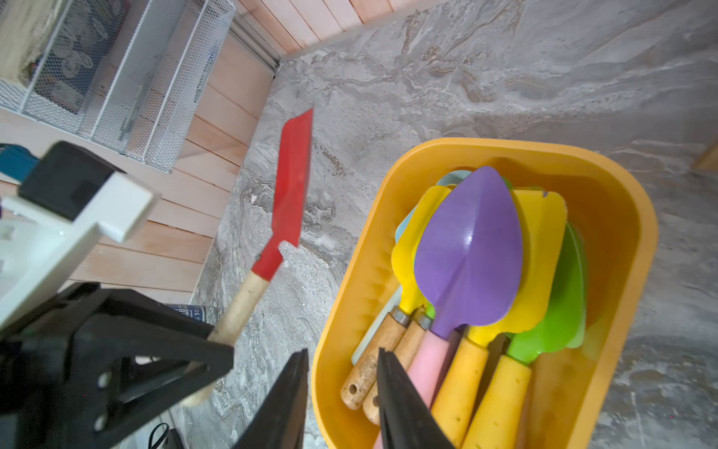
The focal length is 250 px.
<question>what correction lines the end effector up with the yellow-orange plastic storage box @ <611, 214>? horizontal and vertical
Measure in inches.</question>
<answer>6.2 inches to the right, then 1.0 inches up</answer>
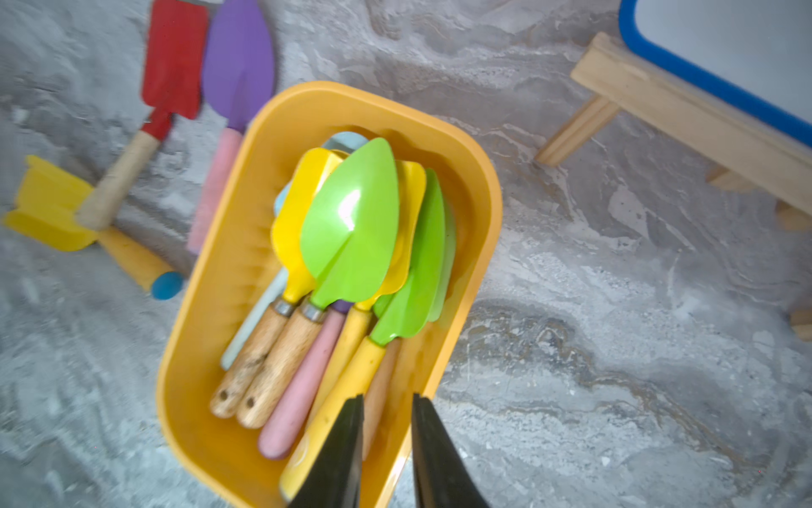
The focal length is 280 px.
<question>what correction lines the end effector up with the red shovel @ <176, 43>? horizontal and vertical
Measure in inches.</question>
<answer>7.7 inches to the left, then 5.1 inches up</answer>
